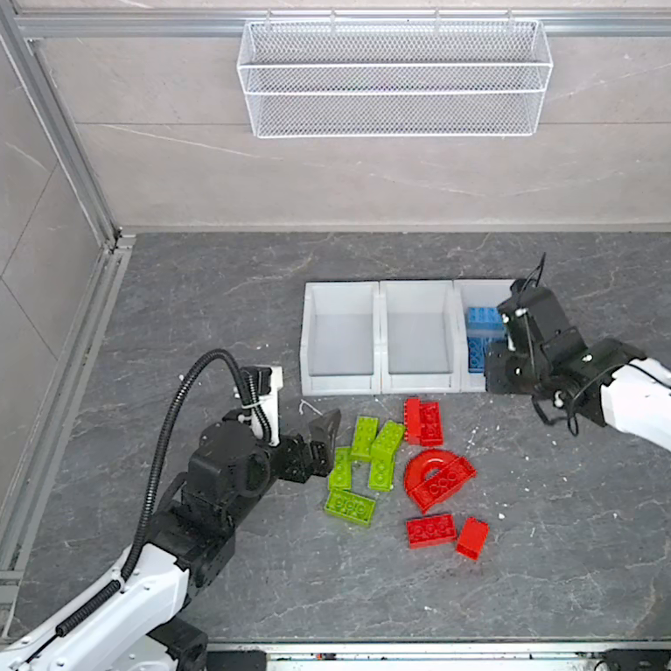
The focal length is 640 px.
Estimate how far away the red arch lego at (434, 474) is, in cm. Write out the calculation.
Physical size ≈ 9.2 cm
Endpoints: (408, 494), (460, 455)
Size in the image = √((460 − 408)² + (494 − 455)²) = 65 px
Depth = focal length × physical size ÷ size in the image = 640 × 9.2 ÷ 65 = 90.6 cm
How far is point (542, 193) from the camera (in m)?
1.215
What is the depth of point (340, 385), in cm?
97.4
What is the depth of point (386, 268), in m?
1.177
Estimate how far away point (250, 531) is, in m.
0.868
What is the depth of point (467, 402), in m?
0.997
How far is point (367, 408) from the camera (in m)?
0.990
